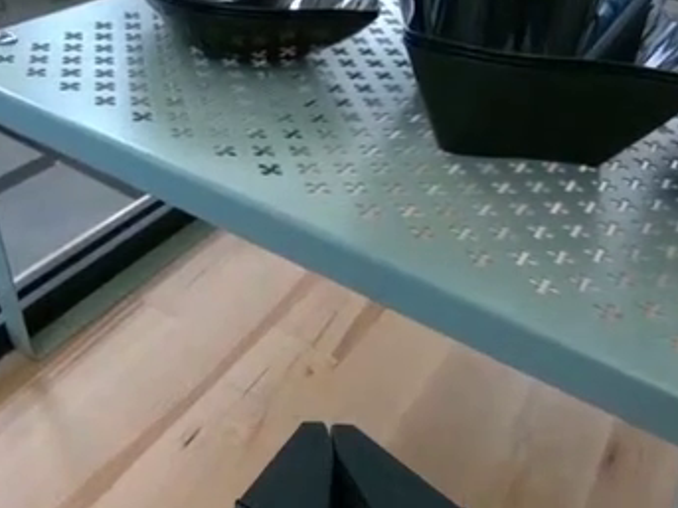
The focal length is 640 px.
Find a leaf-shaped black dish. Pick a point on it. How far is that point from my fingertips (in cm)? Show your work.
Where the fingertips would meet: at (338, 459), depth ~ 11.0 cm
Leaf-shaped black dish: at (246, 22), depth ~ 22.2 cm
Forward = object depth - fingertip depth = 22.2 - 11.0 = 11.2 cm
Right of the fingertips ~ -2.2 cm
Down from the fingertips ~ -13.2 cm
Total distance = sqrt(forward**2 + right**2 + down**2) = sqrt(11.2**2 + (-2.2)**2 + (-13.2)**2) = 17.5 cm
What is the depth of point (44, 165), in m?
2.086
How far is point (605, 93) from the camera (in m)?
0.173
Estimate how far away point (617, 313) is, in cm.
14.9
